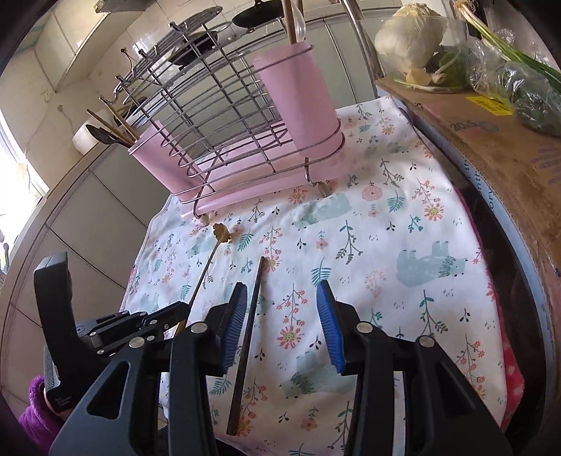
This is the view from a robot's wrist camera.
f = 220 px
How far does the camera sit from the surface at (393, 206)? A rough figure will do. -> Somewhere near 19 cm.
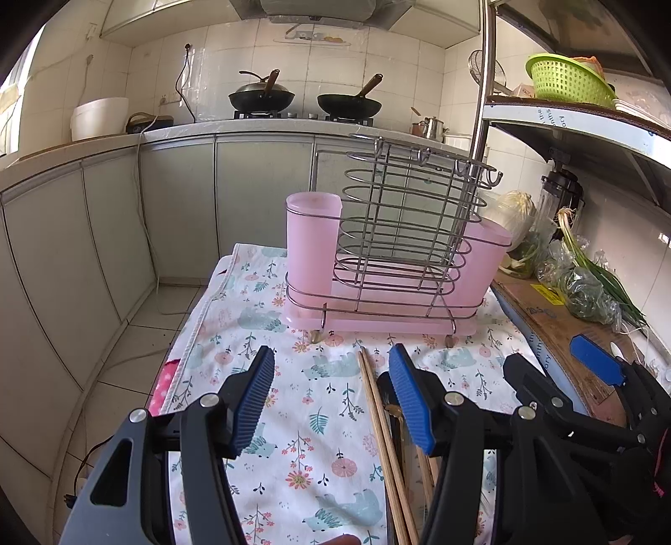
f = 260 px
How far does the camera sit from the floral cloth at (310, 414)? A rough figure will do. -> Somewhere near 23 cm.
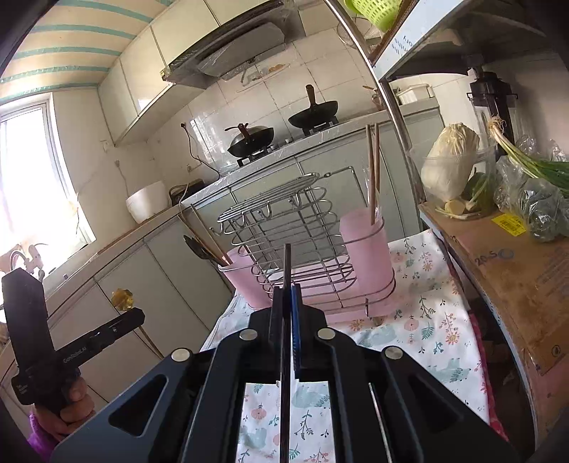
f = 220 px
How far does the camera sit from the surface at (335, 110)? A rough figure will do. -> Somewhere near 107 cm.
